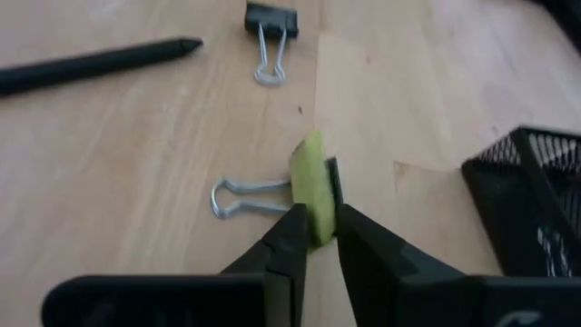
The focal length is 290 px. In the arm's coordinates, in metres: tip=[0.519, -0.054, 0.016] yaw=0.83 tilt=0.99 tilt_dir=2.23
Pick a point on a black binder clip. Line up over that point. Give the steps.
Black binder clip: at (270, 21)
Spot straight below the gripper: (320, 215)
Offset right in the picture ~ -0.024 m
Offset up in the picture ~ 0.124 m
Picture right, in the arm's axes = (cos(yaw), sin(yaw)) = (cos(0.83), sin(0.83)) = (0.675, 0.738)
Picture up, in the arm's axes = (-sin(yaw), cos(yaw)) = (-0.738, 0.675)
Move = offset right * picture right + offset up * picture up = -0.024 * (0.675, 0.738) + 0.124 * (-0.738, 0.675) = (-0.108, 0.066) m
New position = tip + move = (0.519, -0.054) + (-0.108, 0.066) = (0.411, 0.012) m
Distance to move = sqrt((-0.108)**2 + 0.066**2) = 0.127 m
Lined up before moving (within 0.02 m)? 0.127 >= 0.02, so no
